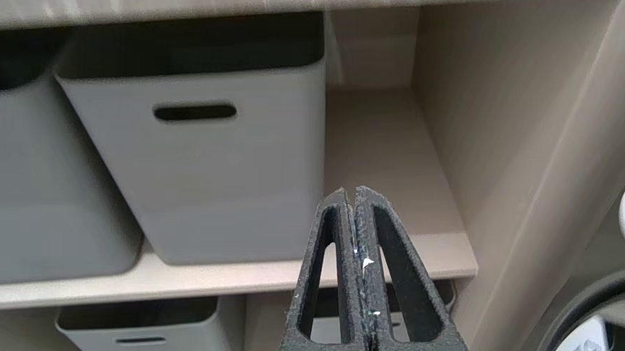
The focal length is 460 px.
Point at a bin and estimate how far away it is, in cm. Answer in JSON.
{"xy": [195, 92], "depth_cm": 41.4}
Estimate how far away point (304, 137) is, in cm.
45.9
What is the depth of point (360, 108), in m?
0.877
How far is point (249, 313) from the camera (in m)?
1.045
